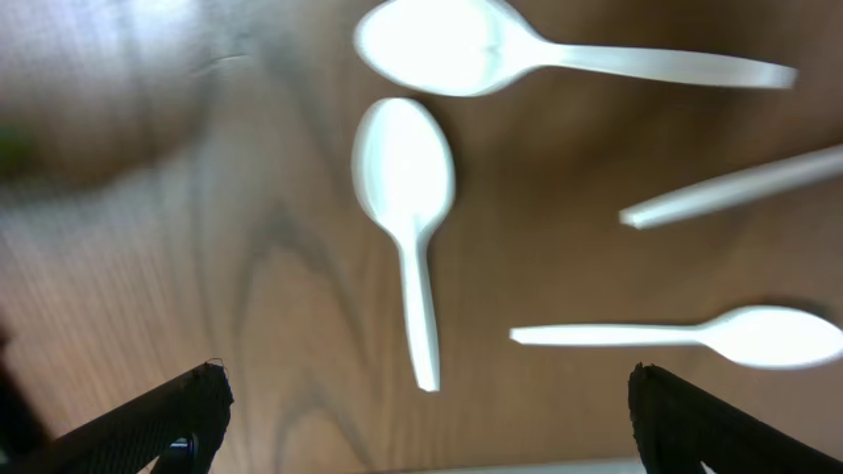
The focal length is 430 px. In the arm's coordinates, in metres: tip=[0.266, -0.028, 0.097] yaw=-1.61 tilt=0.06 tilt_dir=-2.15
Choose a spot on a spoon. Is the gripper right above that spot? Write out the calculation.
Spoon: pixel (402, 166)
Where the gripper would land: (409, 199)
Gap right in the image ≈ -0.003 m
Gap up in the image ≈ 0.016 m
Image right, in the arm's axes = (cos(yaw), sin(yaw)) = (cos(-1.61), sin(-1.61)) = (-0.039, -0.999)
Image up, in the arm's axes = (-sin(yaw), cos(yaw)) = (0.999, -0.039)
Move = gap right × image right + gap up × image up = -0.003 × (-0.039, -0.999) + 0.016 × (0.999, -0.039) = (0.016, 0.002) m
New position = tip + move = (0.266, -0.028) + (0.016, 0.002) = (0.282, -0.026) m
Distance to move = √(0.016² + 0.002²) = 0.016 m
Lined up (within 0.02 m)? 0.016 < 0.02, so yes
